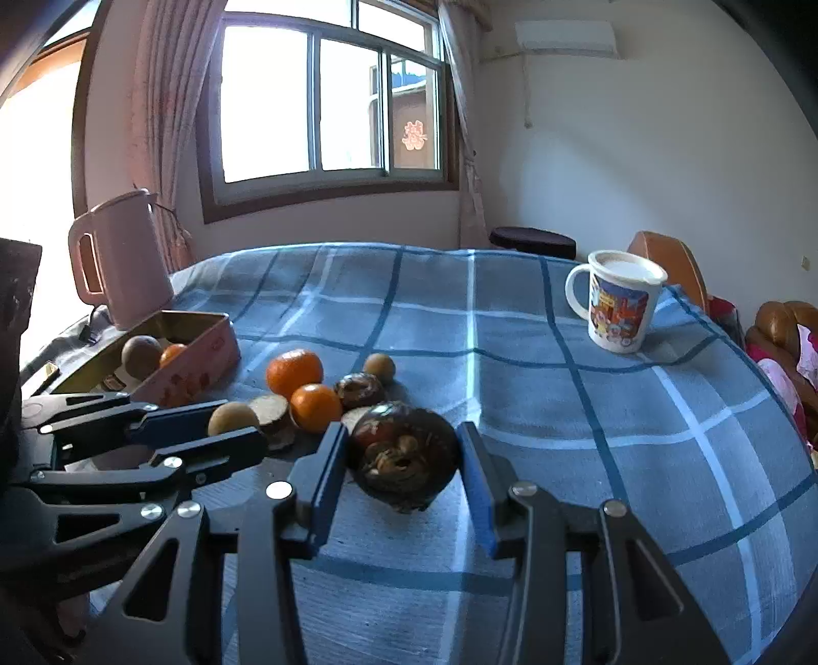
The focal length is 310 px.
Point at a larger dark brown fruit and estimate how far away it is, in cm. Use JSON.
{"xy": [404, 451], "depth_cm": 10.0}
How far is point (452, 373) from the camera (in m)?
0.264
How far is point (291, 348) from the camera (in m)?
0.306
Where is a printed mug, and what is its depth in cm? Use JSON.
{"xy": [626, 282], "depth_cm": 24.4}
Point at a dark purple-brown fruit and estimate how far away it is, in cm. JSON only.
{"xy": [359, 389], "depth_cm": 22.2}
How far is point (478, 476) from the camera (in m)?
0.084
